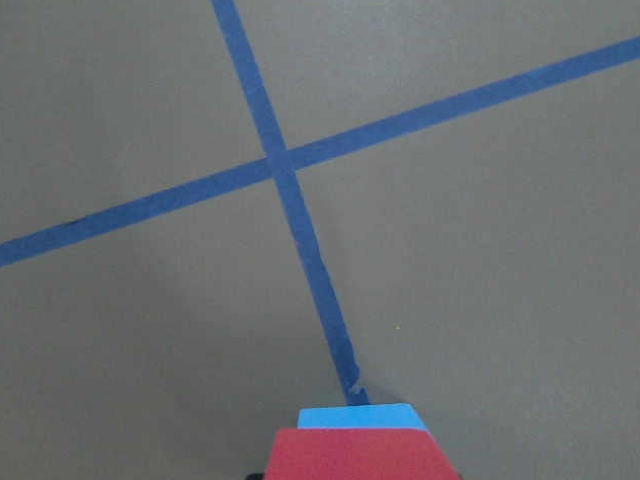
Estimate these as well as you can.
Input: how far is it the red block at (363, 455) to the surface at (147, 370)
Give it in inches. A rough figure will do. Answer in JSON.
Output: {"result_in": 4}
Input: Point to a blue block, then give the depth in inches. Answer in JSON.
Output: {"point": [358, 415], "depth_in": 8}
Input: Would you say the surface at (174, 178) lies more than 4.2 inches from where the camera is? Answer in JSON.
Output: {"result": true}
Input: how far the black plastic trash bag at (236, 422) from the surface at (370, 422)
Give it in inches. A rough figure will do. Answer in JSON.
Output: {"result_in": null}
